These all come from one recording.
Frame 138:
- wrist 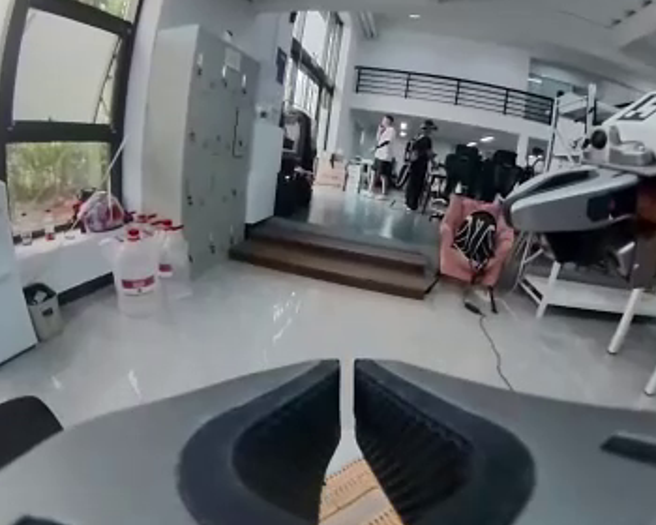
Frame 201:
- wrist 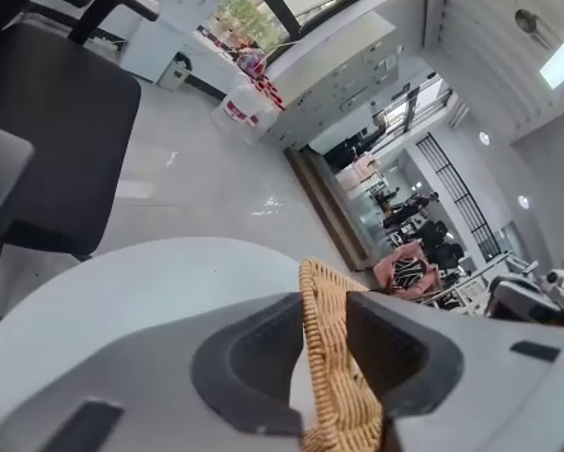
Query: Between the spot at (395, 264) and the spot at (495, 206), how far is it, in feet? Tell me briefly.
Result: Roughly 17.0 feet.
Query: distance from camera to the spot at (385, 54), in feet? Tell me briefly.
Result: Close to 4.4 feet.
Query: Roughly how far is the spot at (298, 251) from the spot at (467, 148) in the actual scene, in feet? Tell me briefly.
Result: Close to 20.7 feet.
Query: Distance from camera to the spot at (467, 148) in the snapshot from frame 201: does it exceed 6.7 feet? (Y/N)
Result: Y
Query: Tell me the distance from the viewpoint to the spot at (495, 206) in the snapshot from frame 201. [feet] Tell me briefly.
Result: The spot at (495, 206) in the snapshot from frame 201 sits about 11.6 feet away.
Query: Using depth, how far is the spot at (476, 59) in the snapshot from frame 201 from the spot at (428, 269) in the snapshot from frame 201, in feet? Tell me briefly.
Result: ~9.7 feet
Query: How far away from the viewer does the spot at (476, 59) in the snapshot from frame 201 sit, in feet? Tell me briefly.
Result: Maybe 3.5 feet.
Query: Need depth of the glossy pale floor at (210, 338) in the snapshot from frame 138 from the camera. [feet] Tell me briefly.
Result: Its depth is about 5.3 feet.
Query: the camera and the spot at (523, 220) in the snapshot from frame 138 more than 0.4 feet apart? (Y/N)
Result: Y
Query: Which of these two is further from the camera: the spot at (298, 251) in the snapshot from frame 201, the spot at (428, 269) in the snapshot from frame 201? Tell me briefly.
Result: The spot at (428, 269) in the snapshot from frame 201 sits farther back.
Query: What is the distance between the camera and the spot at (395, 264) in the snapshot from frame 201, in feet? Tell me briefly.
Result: I'd estimate 6.7 feet.
